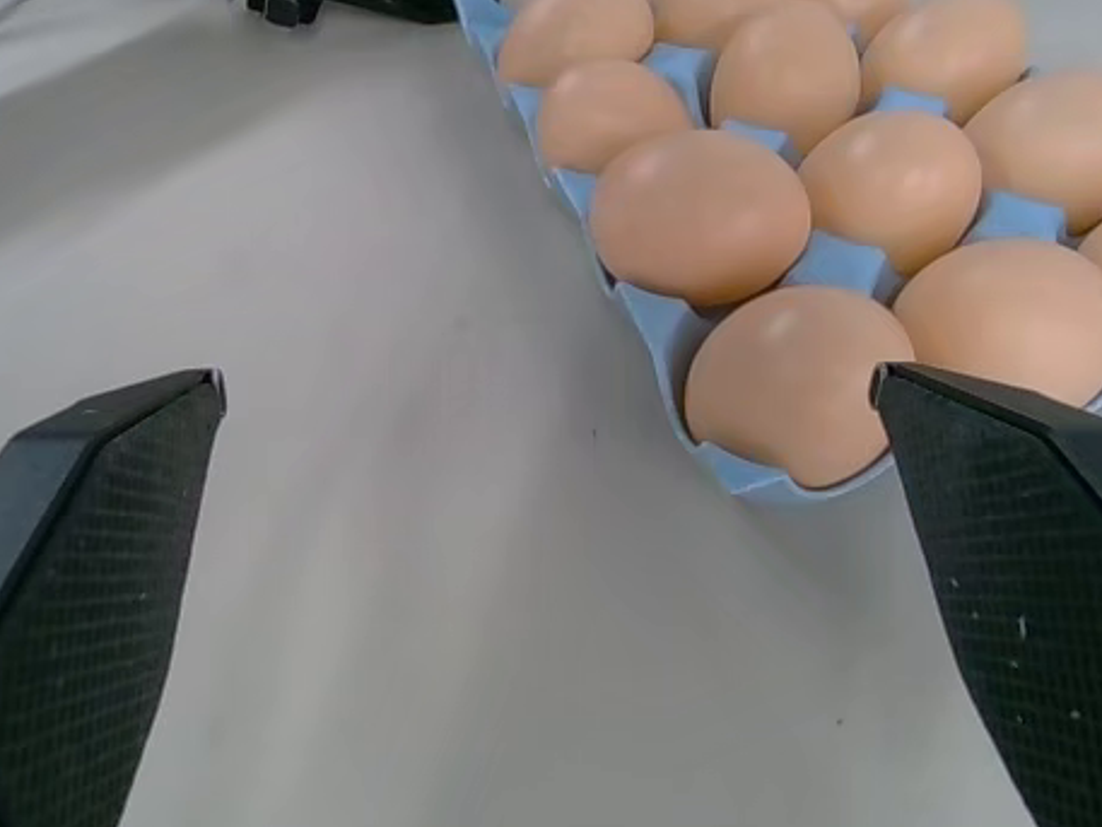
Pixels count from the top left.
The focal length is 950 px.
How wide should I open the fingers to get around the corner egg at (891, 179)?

39 mm

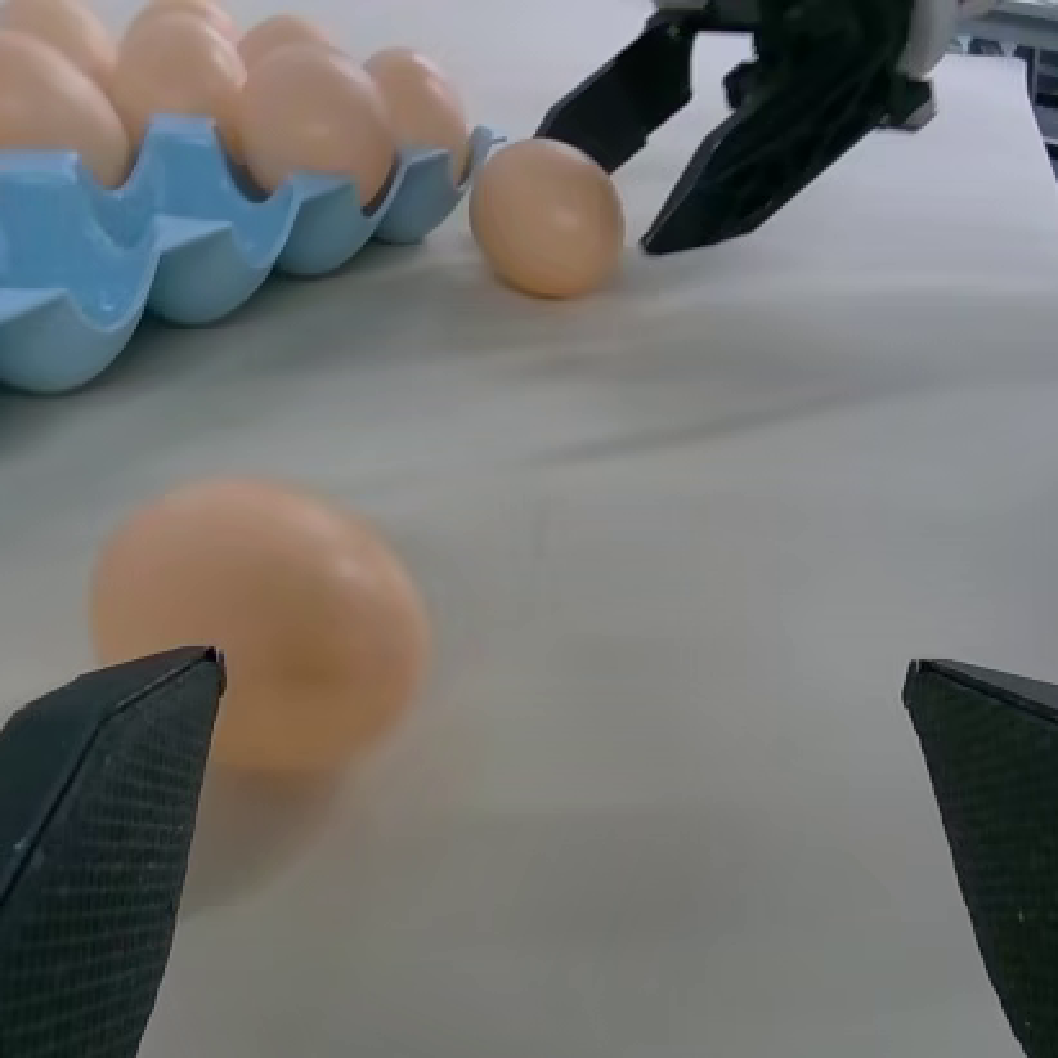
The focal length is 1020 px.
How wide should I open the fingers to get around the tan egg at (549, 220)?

40 mm

